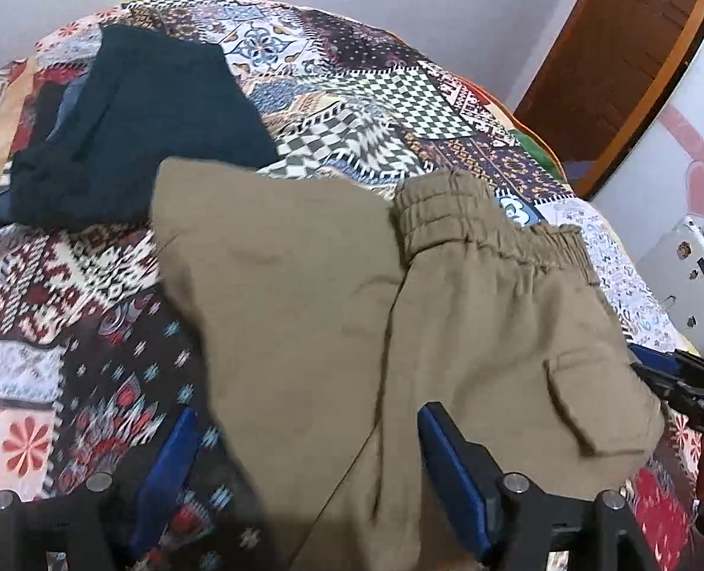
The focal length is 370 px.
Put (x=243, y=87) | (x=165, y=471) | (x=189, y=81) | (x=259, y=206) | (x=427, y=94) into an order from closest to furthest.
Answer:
(x=165, y=471)
(x=259, y=206)
(x=189, y=81)
(x=243, y=87)
(x=427, y=94)

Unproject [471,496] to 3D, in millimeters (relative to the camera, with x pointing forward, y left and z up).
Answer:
(70, -29, -47)

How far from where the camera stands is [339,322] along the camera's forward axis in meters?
0.14

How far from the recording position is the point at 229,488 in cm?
10.3

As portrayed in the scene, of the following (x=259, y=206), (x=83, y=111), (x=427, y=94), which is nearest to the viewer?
(x=259, y=206)

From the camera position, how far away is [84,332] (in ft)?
0.59

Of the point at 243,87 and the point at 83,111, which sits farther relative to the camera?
the point at 243,87

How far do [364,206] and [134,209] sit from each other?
0.19m

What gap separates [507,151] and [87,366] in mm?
578

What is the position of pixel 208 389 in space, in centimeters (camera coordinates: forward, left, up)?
(12.3, 5.2, -3.8)

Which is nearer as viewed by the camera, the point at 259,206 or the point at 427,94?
the point at 259,206

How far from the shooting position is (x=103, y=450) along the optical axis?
0.12 metres

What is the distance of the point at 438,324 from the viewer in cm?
14.7

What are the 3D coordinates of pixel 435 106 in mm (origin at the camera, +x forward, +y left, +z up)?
(547, -144, 297)

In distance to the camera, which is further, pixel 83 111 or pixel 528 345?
pixel 83 111

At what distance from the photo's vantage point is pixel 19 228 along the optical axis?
211 millimetres

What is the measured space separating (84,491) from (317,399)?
81mm

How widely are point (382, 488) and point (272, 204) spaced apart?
0.14m

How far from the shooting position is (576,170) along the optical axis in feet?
5.28

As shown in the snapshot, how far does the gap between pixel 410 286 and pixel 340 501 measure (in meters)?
0.09

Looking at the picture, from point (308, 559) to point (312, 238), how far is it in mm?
133

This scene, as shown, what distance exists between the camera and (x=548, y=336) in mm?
153

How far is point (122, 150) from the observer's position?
264 millimetres
